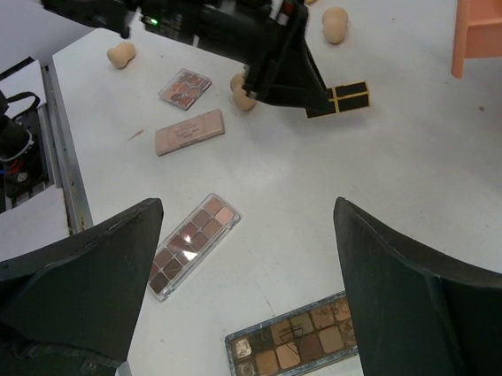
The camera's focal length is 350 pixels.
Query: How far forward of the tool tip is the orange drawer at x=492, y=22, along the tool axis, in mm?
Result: ~115 mm.
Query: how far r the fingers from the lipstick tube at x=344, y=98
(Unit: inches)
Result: ~10.8 in.
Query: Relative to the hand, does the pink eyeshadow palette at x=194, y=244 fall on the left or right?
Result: Left.
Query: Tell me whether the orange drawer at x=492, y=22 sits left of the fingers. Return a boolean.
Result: False
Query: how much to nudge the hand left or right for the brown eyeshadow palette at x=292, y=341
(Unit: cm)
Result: Right by 3.4 cm.
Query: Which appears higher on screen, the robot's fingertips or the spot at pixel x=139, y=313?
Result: The robot's fingertips.
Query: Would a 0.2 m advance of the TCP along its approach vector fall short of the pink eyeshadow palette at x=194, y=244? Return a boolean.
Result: False
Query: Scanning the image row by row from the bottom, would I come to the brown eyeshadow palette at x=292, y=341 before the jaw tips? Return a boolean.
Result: True.
